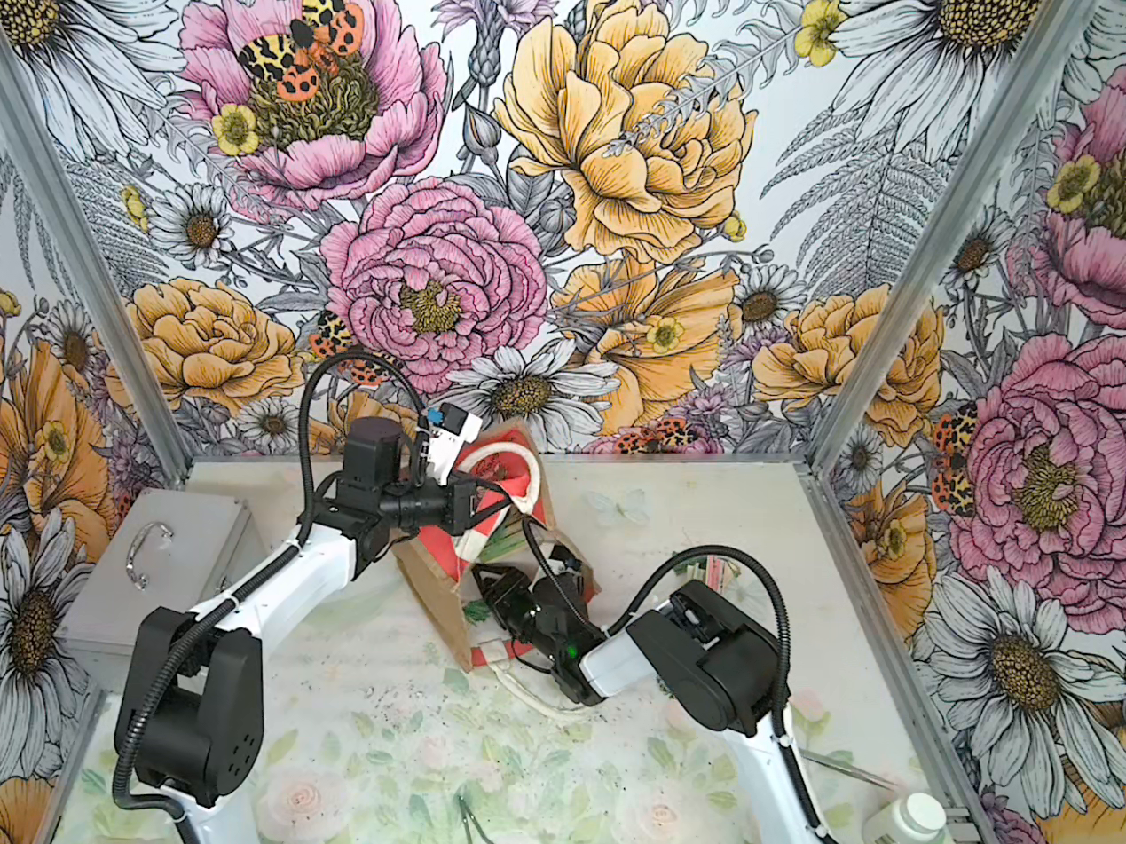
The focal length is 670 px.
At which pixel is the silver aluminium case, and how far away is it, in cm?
(204, 543), 91.4 cm
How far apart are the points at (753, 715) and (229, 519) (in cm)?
70.8
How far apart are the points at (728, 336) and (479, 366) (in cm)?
40.5
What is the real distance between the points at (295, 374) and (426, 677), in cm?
55.1
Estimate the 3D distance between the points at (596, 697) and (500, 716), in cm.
16.5
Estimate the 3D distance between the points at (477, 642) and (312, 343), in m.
0.54
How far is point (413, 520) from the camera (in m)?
0.77
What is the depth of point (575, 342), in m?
1.09
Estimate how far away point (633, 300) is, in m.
1.03
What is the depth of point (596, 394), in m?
1.17
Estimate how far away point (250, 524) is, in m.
0.98
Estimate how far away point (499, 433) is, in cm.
101.7
